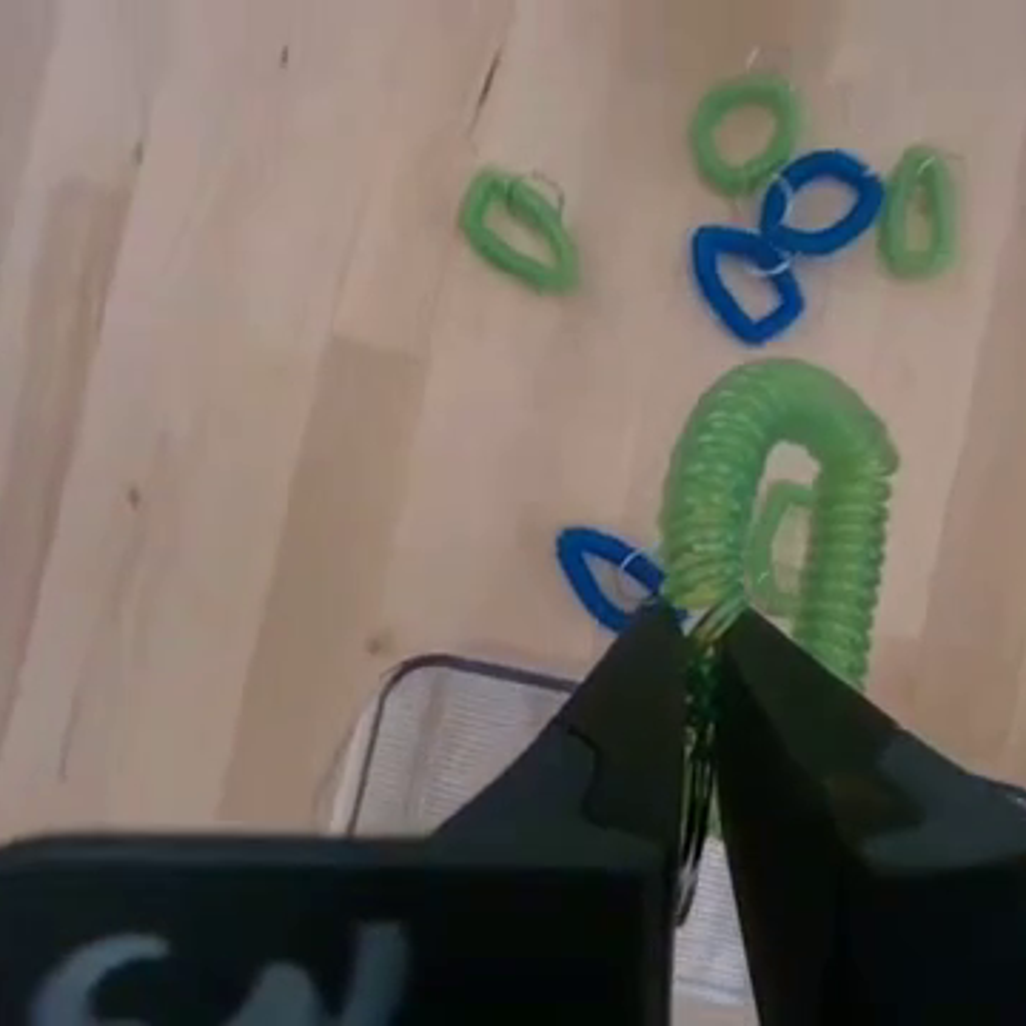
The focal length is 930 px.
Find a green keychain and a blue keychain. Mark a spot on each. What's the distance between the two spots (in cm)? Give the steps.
Green keychain: pixel (497, 186), depth ~ 40.1 cm
Blue keychain: pixel (839, 166), depth ~ 40.6 cm
Difference across the image ~ 14.9 cm
Depth difference = 40.6 - 40.1 = 0.5 cm
Distance = sqrt(difference across the image**2 + depth difference**2) = sqrt(14.9**2 + 0.5**2) = 14.9 cm
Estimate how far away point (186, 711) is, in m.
0.390
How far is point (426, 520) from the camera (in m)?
0.398
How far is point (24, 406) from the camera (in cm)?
39.0
